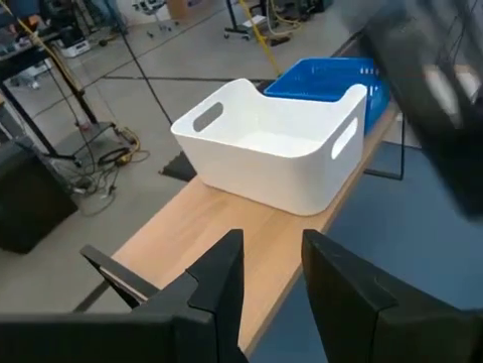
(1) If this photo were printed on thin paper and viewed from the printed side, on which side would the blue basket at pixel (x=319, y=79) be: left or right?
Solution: right
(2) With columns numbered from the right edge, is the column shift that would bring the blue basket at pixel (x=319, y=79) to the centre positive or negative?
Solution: positive
